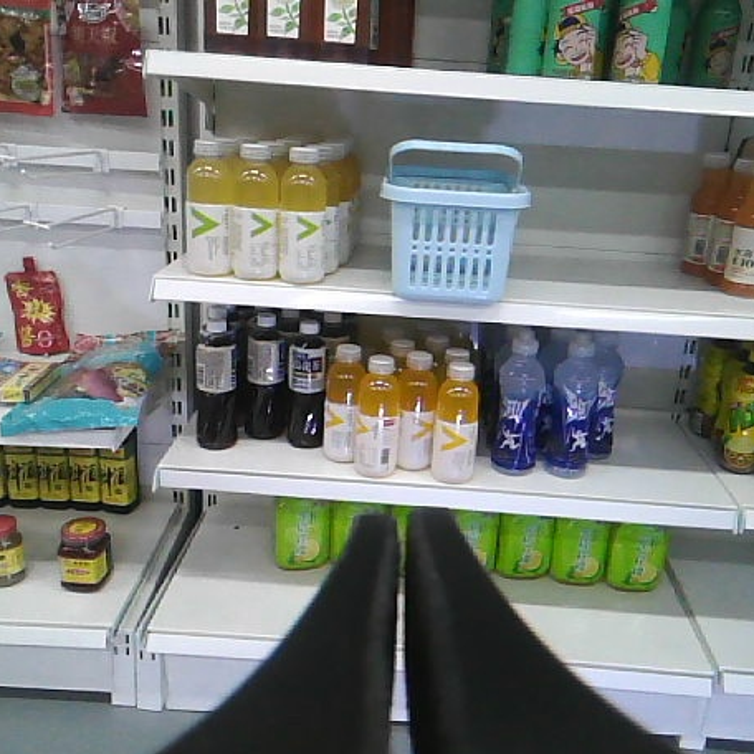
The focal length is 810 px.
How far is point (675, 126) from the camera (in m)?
1.378
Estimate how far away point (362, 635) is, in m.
0.082
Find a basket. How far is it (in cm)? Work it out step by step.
Position in the image: (453, 224)
Endpoints: (391, 218), (516, 225)
Apparent size = √((516 - 391)² + (225 - 218)²) = 125 px
True size ≈ 16.5 cm
Depth = focal length · true size / apparent size = 810 · 16.5 / 125 = 106.9 cm
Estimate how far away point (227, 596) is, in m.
1.358
